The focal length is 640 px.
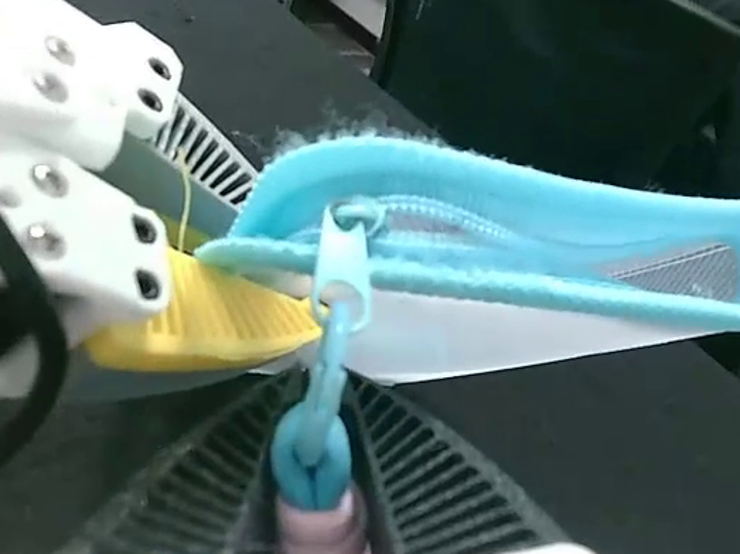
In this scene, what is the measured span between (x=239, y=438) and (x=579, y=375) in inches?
11.48

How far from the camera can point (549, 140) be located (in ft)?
2.463

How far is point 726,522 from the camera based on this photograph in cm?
32.3

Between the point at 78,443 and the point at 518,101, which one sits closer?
the point at 78,443

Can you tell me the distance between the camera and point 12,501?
0.721ft

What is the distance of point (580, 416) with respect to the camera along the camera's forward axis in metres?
0.337

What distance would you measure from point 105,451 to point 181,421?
30 mm

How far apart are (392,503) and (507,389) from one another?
0.250 meters

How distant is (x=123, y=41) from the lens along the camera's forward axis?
0.123 metres

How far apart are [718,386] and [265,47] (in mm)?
424

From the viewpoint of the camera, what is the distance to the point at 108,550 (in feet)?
0.263

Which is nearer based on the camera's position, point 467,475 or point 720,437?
point 467,475

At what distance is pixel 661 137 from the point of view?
2.231ft

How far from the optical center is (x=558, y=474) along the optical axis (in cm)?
30.4

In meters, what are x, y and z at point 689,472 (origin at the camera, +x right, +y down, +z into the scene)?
(0.171, 0.105, 0.338)

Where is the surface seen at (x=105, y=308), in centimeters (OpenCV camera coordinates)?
(-4.1, 0.5, 9.9)

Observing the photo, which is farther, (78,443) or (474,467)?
(78,443)
